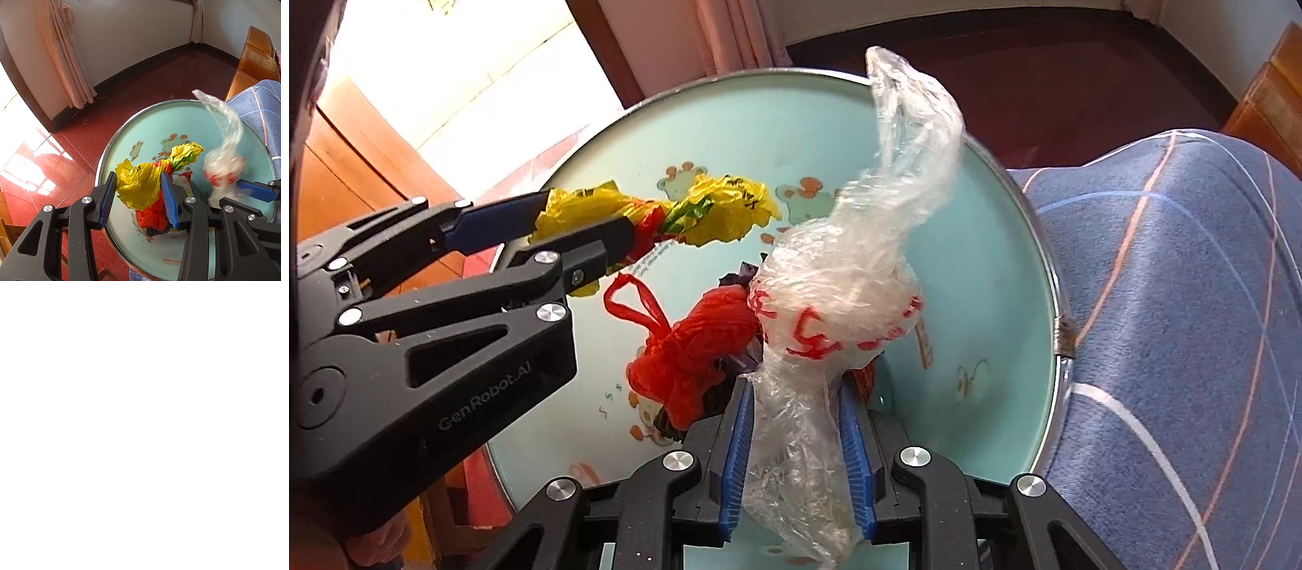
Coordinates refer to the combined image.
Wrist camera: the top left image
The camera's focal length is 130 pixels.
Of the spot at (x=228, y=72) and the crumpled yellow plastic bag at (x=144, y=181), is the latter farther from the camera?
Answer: no
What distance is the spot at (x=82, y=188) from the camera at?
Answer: Depth: 68.5 centimeters.
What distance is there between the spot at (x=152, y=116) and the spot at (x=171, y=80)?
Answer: Best guess: 124.9 centimeters.
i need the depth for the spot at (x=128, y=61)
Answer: It's roughly 111.5 centimeters from the lens.
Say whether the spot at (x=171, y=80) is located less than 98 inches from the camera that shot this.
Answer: yes
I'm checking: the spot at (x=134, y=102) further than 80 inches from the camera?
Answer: no
